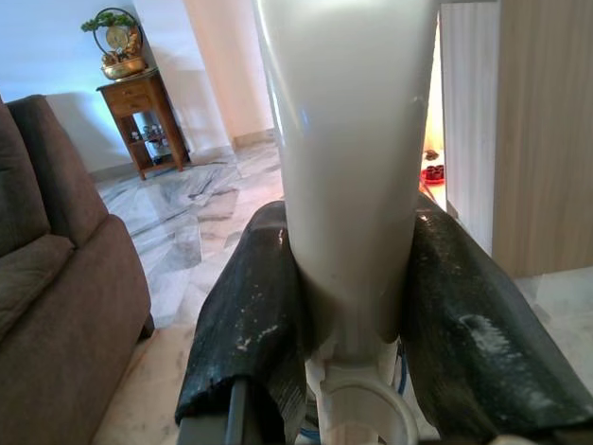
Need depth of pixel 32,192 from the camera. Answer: The camera is 35.8 in from pixel 32,192.
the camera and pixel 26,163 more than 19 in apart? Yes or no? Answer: yes
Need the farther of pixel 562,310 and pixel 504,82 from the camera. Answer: Farther: pixel 562,310
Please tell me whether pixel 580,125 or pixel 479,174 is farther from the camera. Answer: I'd go with pixel 479,174.
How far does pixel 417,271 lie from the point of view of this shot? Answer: 2.6 in, roughly.
